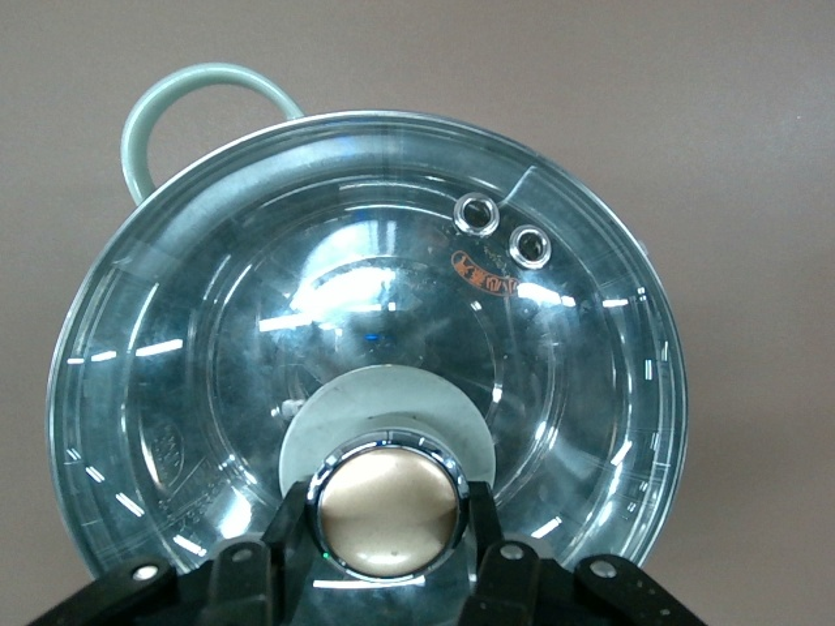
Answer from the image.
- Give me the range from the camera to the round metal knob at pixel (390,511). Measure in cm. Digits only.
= 14.2
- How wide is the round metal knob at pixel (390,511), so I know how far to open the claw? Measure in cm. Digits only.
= 4.1
